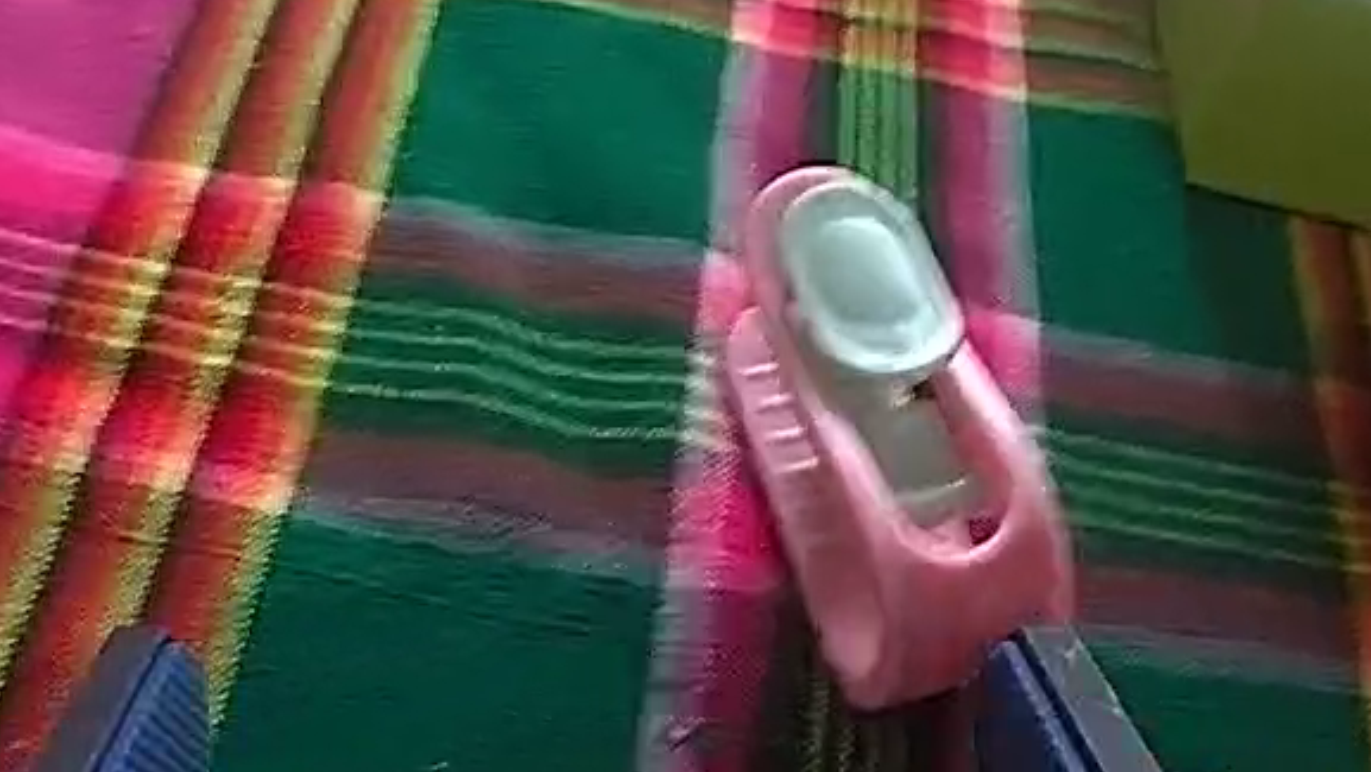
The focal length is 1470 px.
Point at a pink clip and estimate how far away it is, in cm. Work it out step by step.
Pixel: (899, 469)
Opposite edges: (757, 474), (993, 382)
Size in the image = sqrt((993 - 757)**2 + (474 - 382)**2) = 253 px
Physical size ~ 2.3 cm
Distance = focal length * physical size / size in the image = 1470 * 2.3 / 253 = 13.4 cm
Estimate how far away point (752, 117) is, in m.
0.176
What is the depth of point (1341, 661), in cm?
13.6
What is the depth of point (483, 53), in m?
0.178
